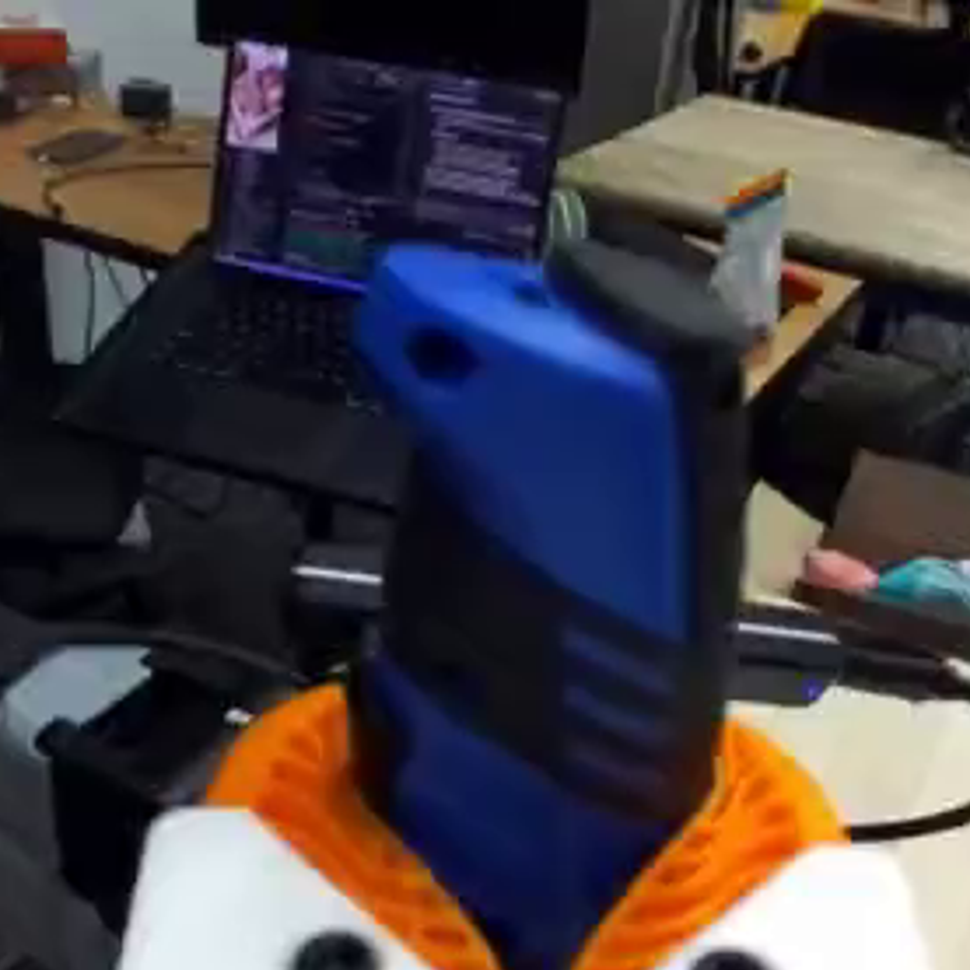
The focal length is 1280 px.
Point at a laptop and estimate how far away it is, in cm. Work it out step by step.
Position in the image: (383, 155)
Endpoints: (241, 476), (418, 72)
Span in pixels = sqrt((418 - 241)^2 + (476 - 72)^2) = 441 px
True span ≈ 37.2 cm
Distance from the camera = focal length * true span / span in pixels = 1280 * 37.2 / 441 = 108.0 cm
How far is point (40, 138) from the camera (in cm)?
193.6
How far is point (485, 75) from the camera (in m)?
1.044
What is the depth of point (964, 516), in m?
1.140
